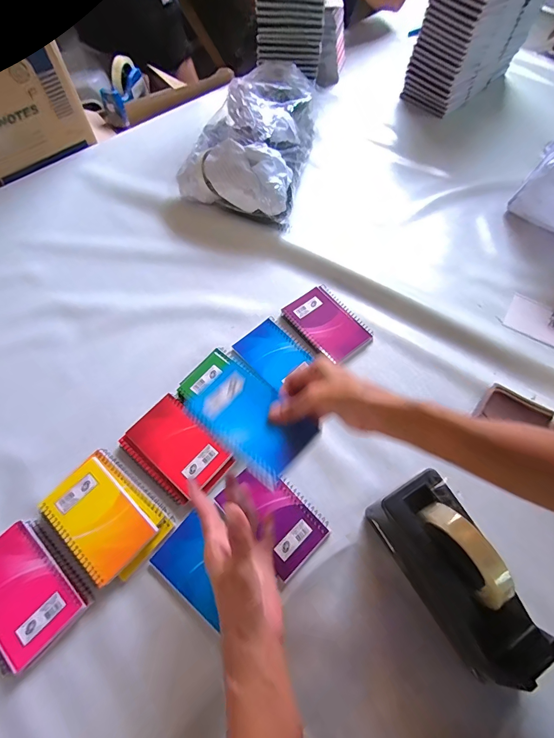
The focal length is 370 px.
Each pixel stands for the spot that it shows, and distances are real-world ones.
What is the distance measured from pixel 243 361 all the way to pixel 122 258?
303 mm

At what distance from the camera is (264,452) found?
37.1 centimetres

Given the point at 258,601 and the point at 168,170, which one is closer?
the point at 258,601

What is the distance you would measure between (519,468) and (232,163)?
0.611 meters

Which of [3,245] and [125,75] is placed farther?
[125,75]

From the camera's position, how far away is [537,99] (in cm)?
97.7

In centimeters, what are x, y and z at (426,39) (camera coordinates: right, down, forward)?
(34.1, -75.2, 83.3)

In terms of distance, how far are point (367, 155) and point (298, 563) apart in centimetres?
86.6

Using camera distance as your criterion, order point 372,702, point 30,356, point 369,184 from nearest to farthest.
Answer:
1. point 372,702
2. point 30,356
3. point 369,184

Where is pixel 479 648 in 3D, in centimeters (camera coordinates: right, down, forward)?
(20.0, 27.6, 36.0)

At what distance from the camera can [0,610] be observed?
40.2 cm

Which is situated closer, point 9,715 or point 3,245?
point 9,715

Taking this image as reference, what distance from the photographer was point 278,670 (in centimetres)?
28.5

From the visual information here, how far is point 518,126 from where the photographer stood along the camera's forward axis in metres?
0.988

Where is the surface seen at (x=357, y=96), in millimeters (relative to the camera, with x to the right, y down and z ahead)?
(236, -799, 1069)

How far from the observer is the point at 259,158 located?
0.643m

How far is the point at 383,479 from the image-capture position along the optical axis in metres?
0.500

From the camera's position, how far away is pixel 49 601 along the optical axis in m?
0.408

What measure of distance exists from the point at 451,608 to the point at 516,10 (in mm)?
1191

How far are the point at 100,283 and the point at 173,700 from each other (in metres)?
0.584

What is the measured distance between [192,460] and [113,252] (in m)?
0.420

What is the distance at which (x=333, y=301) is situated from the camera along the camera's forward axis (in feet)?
2.045

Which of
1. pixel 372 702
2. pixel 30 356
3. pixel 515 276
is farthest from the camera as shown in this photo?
pixel 515 276
